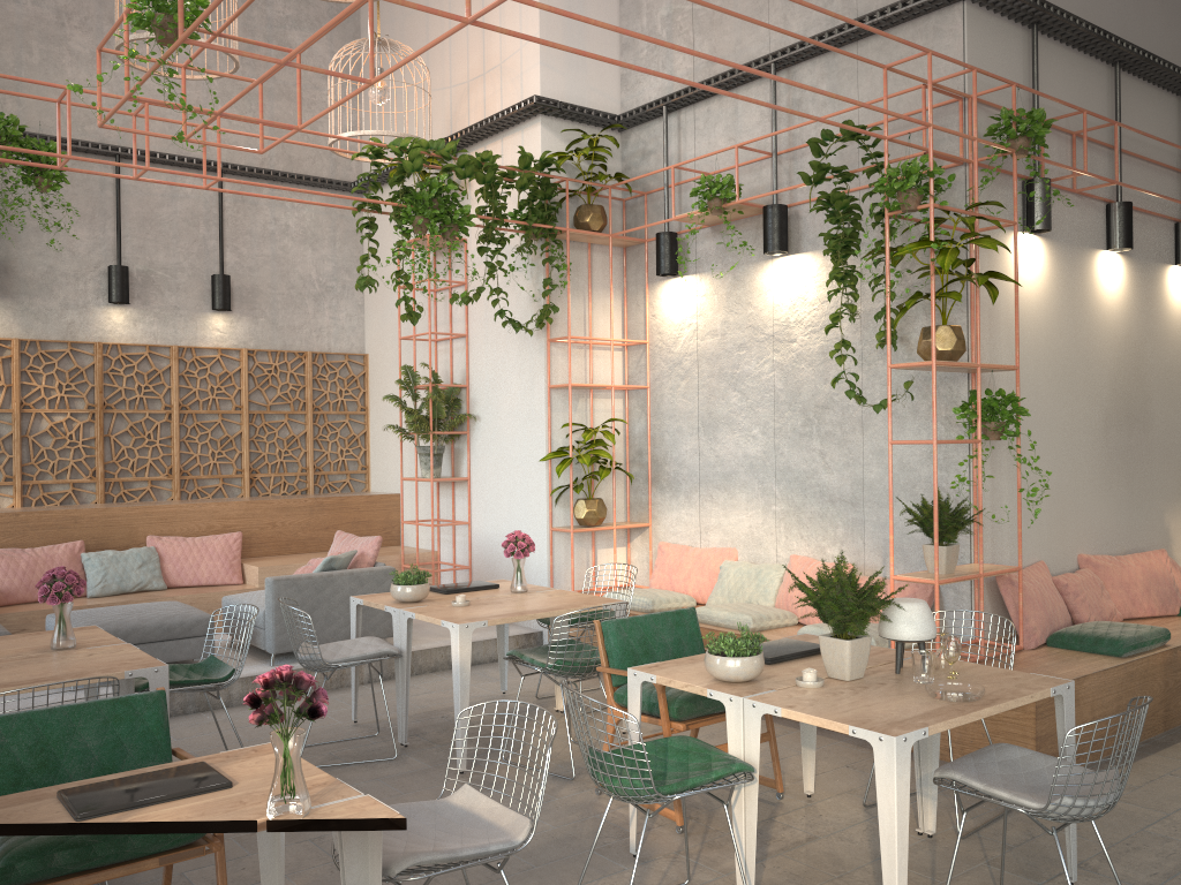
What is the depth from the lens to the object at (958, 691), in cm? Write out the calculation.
Edge pixels: (925, 689), (984, 693)
Actual size across the view ≈ 22.7 cm
Size in pixels = sqrt((984 - 925)^2 + (693 - 689)^2) = 59 px
Focal length ≈ 1020 px
Distance = focal length * actual size / size in pixels = 1020 * 22.7 / 59 = 392.4 cm
